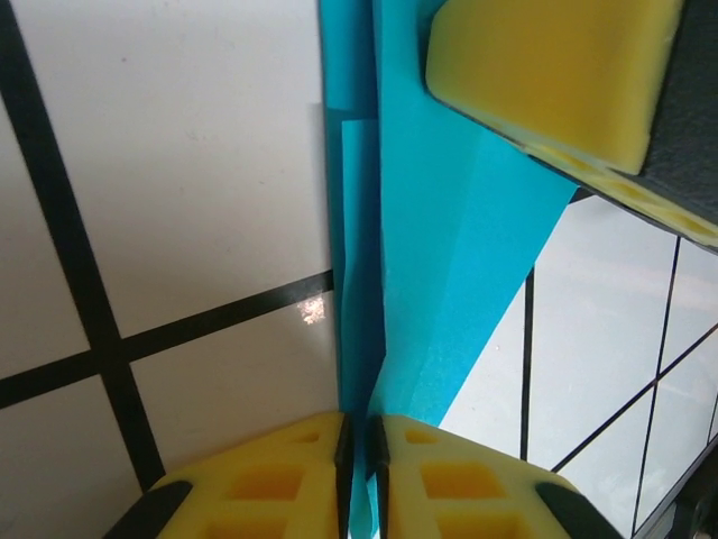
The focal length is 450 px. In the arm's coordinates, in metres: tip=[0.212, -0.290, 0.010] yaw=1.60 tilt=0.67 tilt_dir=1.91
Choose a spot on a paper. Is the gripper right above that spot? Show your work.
Paper: pixel (449, 282)
Spot straight below the gripper: (363, 433)
Gap right in the image ≈ 0.023 m
Gap up in the image ≈ 0.030 m
Image right, in the arm's axes = (cos(yaw), sin(yaw)) = (cos(1.60), sin(1.60)) = (-0.029, 1.000)
Image up, in the arm's axes = (-sin(yaw), cos(yaw)) = (-1.000, -0.029)
Move = gap right × image right + gap up × image up = 0.023 × (-0.029, 1.000) + 0.030 × (-1.000, -0.029) = (-0.031, 0.022) m
Target = tip + move = (0.212, -0.290) + (-0.031, 0.022) = (0.181, -0.268) m
Distance to move = √((-0.031)² + 0.022²) = 0.038 m
Lined up (within 0.02 m)? 0.038 ≥ 0.02, so no
